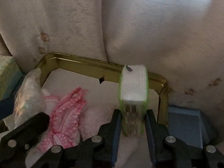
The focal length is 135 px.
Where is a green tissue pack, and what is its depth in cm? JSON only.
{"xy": [134, 94], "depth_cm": 10.4}
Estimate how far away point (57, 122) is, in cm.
11.2
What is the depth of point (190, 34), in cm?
11.8
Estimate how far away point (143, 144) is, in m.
0.167
